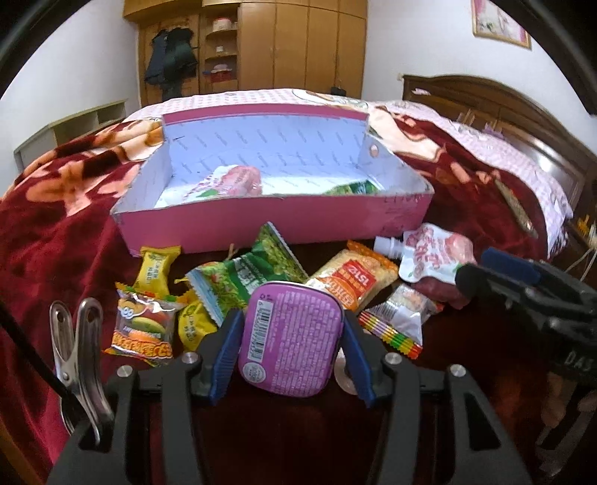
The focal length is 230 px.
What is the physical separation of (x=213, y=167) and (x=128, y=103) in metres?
3.12

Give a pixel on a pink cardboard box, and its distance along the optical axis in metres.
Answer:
[284, 220], 0.165 metres

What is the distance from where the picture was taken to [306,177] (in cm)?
27.8

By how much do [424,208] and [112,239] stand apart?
0.978 feet

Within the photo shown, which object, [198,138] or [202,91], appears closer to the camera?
[198,138]

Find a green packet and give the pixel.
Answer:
[355,188]

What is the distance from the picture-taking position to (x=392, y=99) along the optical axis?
1892 millimetres

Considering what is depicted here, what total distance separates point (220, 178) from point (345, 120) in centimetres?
18.8

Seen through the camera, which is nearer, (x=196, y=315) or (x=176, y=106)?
(x=196, y=315)

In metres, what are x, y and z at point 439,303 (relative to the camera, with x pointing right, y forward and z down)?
(0.119, 0.149, 0.038)

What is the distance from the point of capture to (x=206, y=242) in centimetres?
16.8

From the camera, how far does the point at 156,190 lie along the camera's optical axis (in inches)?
8.80

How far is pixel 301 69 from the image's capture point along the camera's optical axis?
209.1 centimetres

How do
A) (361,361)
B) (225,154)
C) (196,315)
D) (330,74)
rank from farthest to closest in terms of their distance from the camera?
(330,74) → (225,154) → (196,315) → (361,361)

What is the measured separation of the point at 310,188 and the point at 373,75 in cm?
298.5

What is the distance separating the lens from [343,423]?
9.6cm

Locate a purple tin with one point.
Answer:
[293, 336]

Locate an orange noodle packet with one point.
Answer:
[355, 280]

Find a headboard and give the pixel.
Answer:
(504, 112)

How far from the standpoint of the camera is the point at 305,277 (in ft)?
0.52

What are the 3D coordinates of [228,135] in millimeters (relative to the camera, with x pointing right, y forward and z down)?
(-77, 258, -153)

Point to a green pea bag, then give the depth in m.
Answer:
(254, 272), 0.143 m

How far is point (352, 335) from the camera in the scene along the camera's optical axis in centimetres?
9.3
